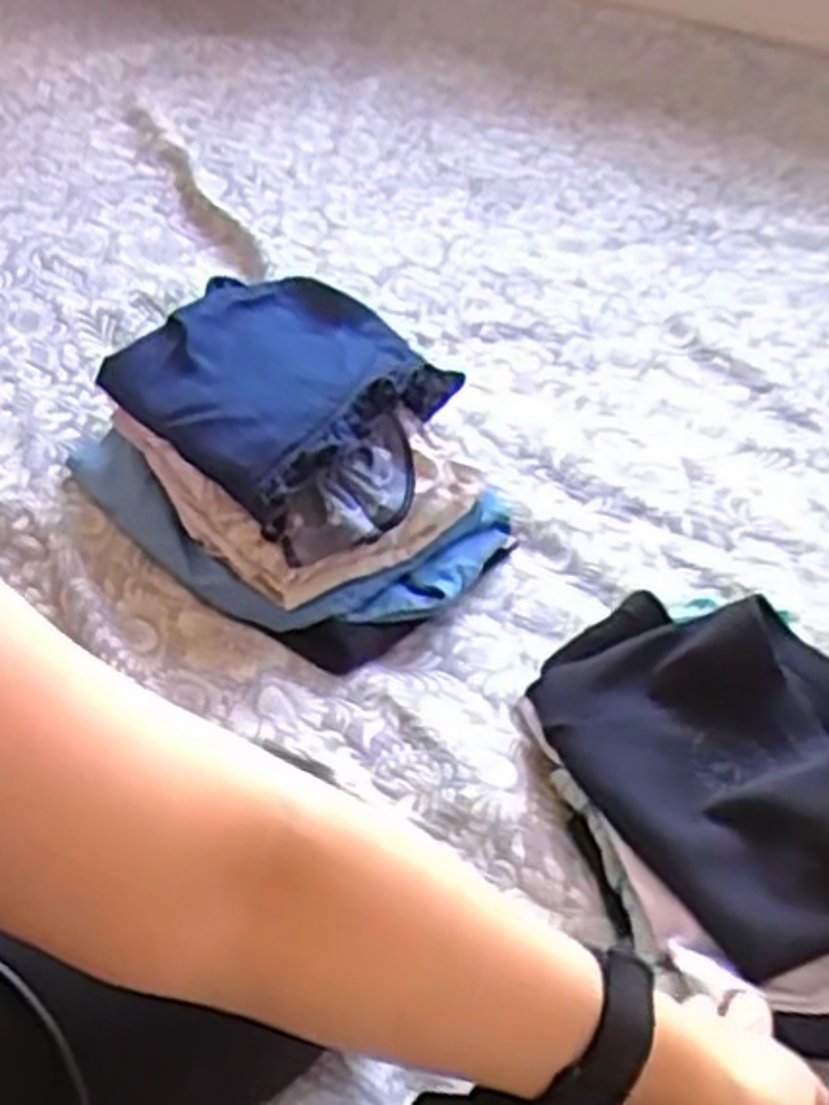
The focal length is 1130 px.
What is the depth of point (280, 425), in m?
0.758
